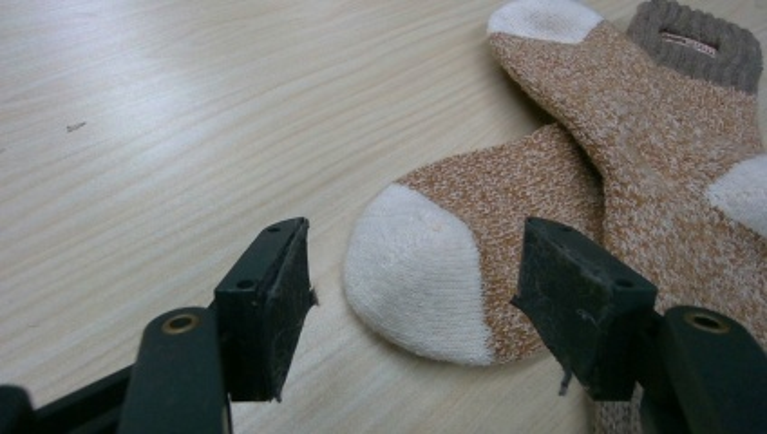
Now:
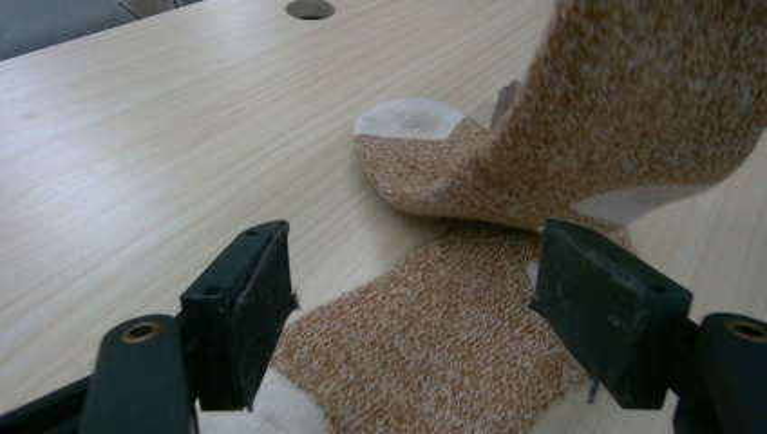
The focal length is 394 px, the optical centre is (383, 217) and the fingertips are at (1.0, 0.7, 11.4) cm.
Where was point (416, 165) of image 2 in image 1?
[560, 61]
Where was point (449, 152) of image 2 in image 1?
[590, 55]
